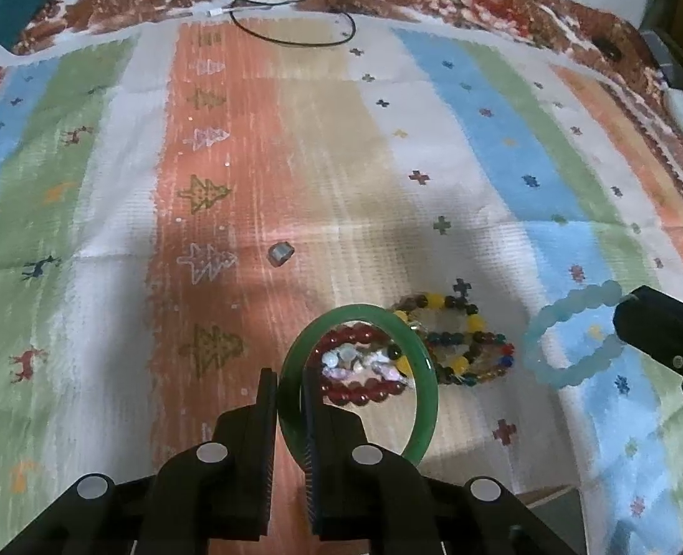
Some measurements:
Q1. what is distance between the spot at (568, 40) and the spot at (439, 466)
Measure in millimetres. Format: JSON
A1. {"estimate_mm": 959}

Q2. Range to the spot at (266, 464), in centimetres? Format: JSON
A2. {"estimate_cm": 7.4}

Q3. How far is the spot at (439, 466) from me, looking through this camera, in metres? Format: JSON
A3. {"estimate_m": 0.222}

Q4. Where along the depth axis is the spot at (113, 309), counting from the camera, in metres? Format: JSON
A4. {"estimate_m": 0.227}

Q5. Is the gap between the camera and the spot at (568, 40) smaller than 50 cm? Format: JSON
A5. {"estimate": false}

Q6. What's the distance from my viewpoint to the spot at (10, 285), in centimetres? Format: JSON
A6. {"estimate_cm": 21.8}

